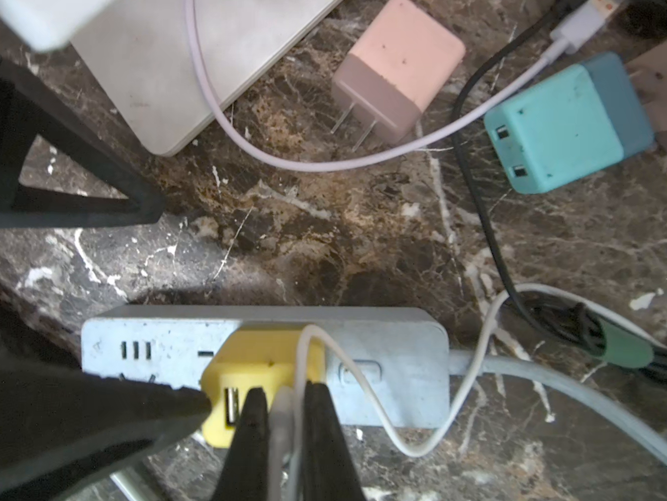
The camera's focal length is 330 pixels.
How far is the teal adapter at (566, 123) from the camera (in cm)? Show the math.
Actual span ≈ 4.0 cm
Opposite edges: (546, 79), (589, 173)
Span in the image = √((589 − 546)² + (173 − 79)²) = 103 px
Depth = focal length × actual span ÷ span in the image = 330 × 4.0 ÷ 103 = 12.8 cm
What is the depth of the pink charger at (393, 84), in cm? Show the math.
Actual span ≈ 4.0 cm
Opposite edges: (349, 51), (426, 109)
Span in the image = √((426 − 349)² + (109 − 51)²) = 96 px
Depth = focal length × actual span ÷ span in the image = 330 × 4.0 ÷ 96 = 13.8 cm
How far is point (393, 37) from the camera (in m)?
0.14
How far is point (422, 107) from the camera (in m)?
0.14
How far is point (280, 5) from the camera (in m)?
0.16
